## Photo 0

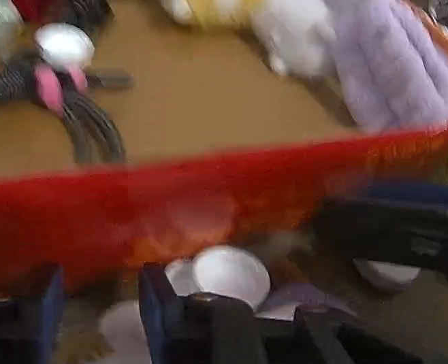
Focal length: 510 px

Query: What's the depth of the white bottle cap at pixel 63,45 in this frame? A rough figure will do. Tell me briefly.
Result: Close to 27 centimeters.
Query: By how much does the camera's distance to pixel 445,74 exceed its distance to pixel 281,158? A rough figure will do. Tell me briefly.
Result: Pixel 445,74 sits 11 centimeters further back.
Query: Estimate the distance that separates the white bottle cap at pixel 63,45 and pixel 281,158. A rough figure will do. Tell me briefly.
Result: I get 16 centimeters.
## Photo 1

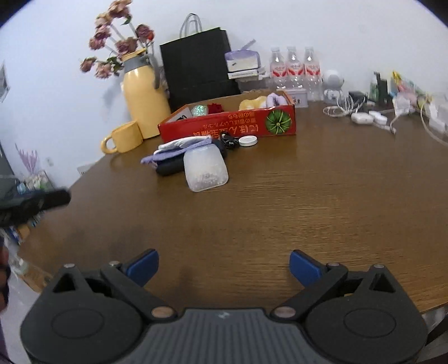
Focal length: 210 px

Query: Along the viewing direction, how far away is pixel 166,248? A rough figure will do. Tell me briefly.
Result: The depth is 25 centimeters.
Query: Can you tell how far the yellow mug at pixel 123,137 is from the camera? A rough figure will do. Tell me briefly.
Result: 58 centimeters.
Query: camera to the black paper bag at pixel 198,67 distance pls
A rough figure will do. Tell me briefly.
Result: 63 centimeters from the camera.
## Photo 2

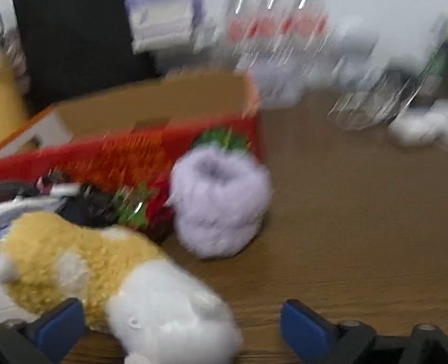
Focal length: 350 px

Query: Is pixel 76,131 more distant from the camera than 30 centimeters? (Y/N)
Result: Y
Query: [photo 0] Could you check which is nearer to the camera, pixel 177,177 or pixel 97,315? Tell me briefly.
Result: Pixel 177,177 is closer.
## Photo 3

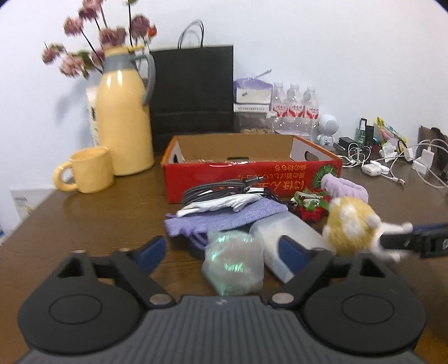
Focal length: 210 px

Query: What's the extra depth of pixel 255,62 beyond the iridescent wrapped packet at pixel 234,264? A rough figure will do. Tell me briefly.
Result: 44 centimeters more distance.
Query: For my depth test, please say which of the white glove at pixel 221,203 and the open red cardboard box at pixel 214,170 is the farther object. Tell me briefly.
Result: Farther: the open red cardboard box
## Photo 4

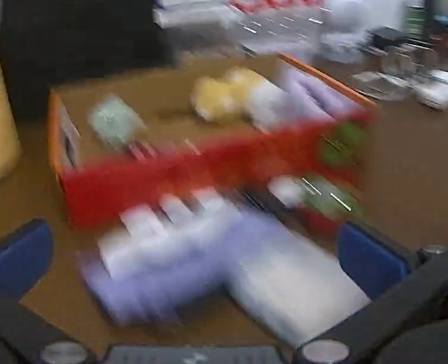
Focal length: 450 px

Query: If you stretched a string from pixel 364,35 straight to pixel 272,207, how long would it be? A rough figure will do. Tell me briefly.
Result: Around 57 centimeters, point to point.
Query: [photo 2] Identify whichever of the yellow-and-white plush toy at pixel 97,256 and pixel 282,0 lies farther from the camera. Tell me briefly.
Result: The farther one is pixel 282,0.
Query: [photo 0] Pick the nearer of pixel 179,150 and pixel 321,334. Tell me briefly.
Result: The nearer one is pixel 321,334.
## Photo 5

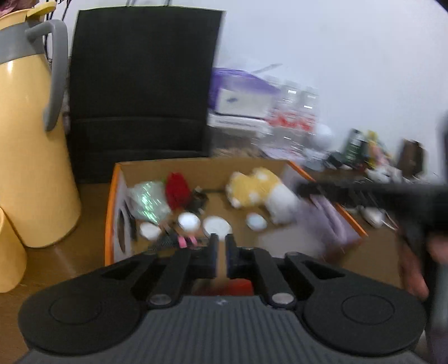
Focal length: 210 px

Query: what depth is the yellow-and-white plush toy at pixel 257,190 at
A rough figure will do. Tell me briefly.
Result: 35 centimeters from the camera.
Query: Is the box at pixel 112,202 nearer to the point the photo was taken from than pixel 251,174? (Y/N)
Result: Y
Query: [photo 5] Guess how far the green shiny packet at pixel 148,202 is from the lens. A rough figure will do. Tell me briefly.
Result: I'd estimate 28 centimeters.
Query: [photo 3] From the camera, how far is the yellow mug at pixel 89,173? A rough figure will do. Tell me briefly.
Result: Depth: 37 centimeters.
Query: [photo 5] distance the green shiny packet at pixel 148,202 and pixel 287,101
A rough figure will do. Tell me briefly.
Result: The distance is about 40 centimeters.
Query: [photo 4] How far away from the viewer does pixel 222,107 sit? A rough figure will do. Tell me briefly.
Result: Pixel 222,107 sits about 58 centimeters away.
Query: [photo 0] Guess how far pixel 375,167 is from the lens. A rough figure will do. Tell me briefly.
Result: Estimated at 21 centimeters.
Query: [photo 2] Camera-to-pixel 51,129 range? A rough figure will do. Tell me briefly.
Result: 53 centimeters from the camera.
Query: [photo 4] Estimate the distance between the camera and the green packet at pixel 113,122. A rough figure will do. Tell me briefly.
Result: Somewhere near 54 centimeters.
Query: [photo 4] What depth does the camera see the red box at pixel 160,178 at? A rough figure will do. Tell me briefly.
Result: It's roughly 41 centimeters from the lens.
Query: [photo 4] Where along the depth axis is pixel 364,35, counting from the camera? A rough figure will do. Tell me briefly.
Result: It's about 84 centimeters away.
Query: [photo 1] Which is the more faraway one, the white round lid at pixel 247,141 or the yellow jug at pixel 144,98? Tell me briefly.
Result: The yellow jug.
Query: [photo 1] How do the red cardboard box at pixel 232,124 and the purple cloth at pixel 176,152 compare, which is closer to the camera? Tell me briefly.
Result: Pretty sure it's the purple cloth.
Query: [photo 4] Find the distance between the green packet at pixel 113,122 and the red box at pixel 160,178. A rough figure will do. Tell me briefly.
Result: I get 17 centimeters.
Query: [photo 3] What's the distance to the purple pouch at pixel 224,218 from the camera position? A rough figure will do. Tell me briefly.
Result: It's 24 centimeters away.
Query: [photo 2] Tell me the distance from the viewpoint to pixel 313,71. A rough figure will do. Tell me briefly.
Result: Maybe 63 centimeters.
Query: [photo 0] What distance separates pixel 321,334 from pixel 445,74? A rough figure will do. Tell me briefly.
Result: It's about 25 centimeters.
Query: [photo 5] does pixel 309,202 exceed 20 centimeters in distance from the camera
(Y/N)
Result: Y
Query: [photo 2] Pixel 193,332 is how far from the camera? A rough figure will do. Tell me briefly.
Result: 15 centimeters or so.
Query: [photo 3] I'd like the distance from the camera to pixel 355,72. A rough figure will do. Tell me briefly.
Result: Pixel 355,72 sits about 63 centimeters away.
